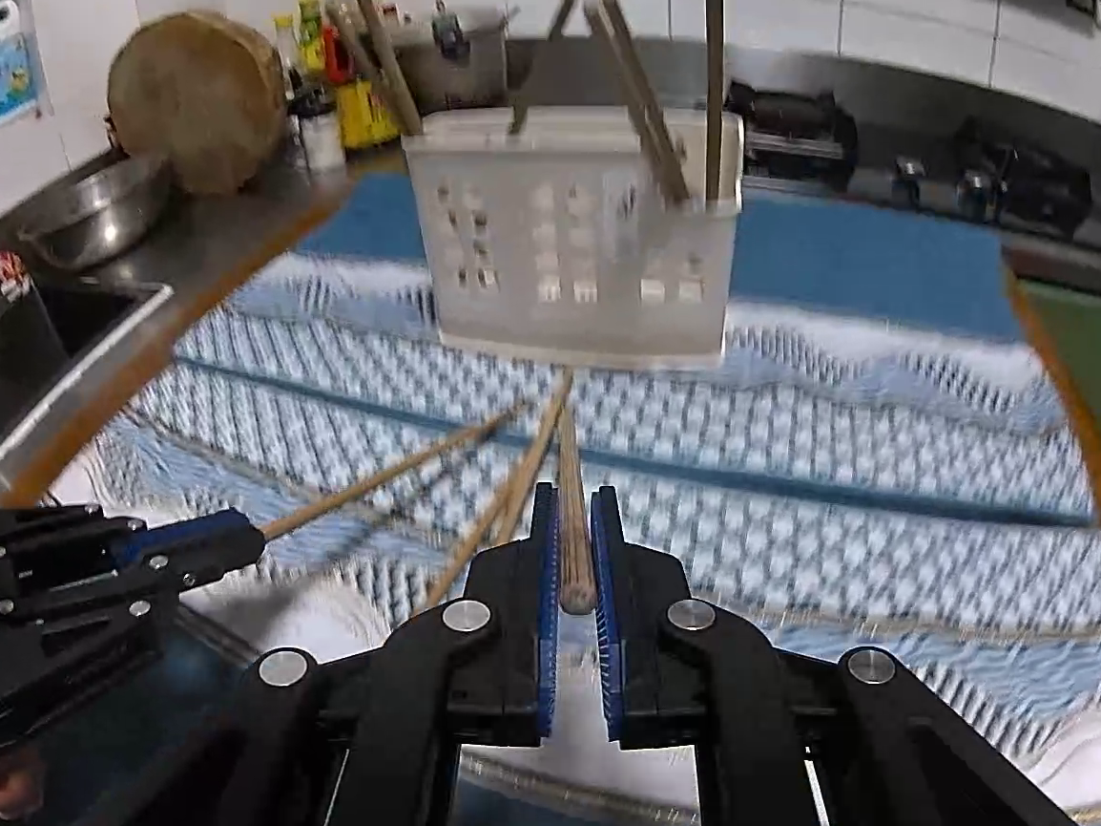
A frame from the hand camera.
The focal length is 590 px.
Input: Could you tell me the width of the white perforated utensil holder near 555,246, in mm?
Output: Around 184 mm.
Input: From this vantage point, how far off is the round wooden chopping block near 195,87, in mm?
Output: Around 668 mm.
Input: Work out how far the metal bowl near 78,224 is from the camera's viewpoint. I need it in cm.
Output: Around 56.5 cm.
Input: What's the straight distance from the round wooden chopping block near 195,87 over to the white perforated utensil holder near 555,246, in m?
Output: Around 0.713 m.
